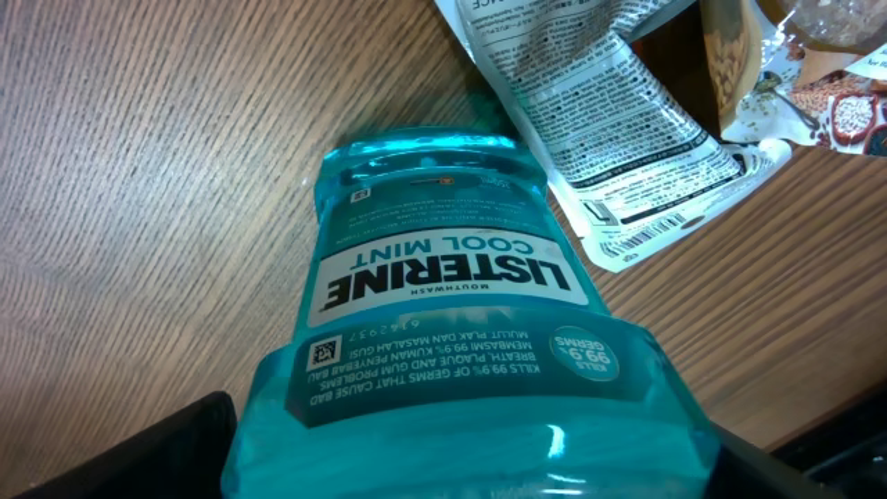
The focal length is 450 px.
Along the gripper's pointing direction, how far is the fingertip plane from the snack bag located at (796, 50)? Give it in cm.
~7 cm

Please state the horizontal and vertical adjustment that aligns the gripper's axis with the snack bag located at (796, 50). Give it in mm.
right 102 mm and up 70 mm

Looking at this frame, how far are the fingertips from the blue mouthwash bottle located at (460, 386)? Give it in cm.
~4 cm

